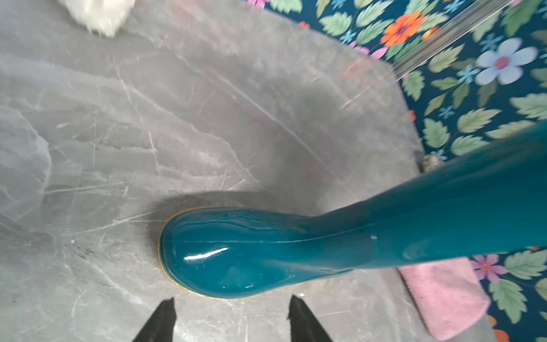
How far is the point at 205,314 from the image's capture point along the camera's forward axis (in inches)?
9.15

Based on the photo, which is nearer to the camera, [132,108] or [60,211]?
[60,211]

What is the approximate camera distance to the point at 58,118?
0.684ft

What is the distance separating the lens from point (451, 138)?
0.653 metres

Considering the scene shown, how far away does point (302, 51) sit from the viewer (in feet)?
1.632

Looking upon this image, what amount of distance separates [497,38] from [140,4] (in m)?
0.699

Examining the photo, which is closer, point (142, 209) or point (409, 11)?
point (142, 209)

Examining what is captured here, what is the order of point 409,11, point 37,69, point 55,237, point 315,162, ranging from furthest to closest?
point 409,11, point 315,162, point 37,69, point 55,237

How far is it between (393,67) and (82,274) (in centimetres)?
81.6

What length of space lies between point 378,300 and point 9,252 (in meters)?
0.430

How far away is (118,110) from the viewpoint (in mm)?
245

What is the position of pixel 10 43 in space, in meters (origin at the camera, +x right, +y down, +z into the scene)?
(-0.257, -0.118, 0.203)

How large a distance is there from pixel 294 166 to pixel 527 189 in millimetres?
250

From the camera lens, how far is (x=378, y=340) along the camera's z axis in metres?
0.353

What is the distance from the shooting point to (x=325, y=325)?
0.264 feet

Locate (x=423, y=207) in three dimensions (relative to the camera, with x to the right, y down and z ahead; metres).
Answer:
(0.090, 0.021, 0.168)

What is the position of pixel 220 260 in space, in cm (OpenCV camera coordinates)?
(-4.7, 7.2, 20.6)

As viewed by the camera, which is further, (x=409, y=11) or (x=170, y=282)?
(x=409, y=11)

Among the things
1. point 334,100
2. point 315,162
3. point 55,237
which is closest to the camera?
point 55,237

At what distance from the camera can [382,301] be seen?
1.258ft

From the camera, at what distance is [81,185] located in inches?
7.99

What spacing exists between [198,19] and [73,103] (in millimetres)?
226

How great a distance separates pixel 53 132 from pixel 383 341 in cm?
45.9
